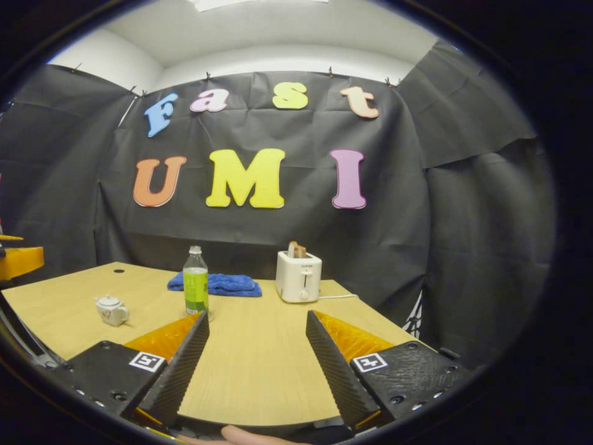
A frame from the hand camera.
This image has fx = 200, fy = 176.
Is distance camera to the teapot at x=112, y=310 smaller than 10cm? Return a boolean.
False
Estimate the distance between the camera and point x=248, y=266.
The depth is 79.3cm.
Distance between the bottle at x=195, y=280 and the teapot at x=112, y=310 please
Roughly 22.2cm in a straight line.
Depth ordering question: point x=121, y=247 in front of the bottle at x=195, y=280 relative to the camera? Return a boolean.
False
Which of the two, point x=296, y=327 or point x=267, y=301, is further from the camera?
Point x=267, y=301 lies farther out.
